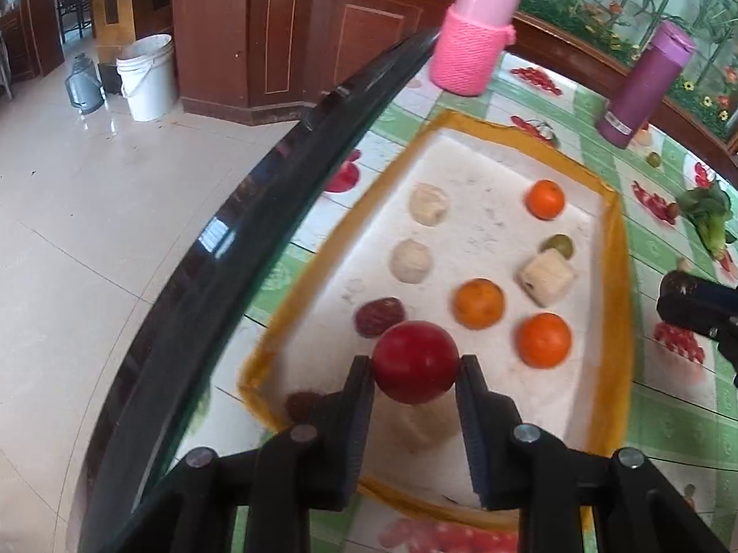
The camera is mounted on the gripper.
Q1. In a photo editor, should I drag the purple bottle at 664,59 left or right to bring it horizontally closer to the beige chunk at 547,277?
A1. left

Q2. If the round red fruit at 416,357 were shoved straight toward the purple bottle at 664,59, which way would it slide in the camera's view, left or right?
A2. right

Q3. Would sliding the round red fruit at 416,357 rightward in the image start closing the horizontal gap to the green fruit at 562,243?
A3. yes

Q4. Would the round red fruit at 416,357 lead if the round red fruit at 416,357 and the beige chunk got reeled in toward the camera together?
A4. yes

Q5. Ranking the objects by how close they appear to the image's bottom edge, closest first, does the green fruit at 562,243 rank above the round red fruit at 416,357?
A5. no

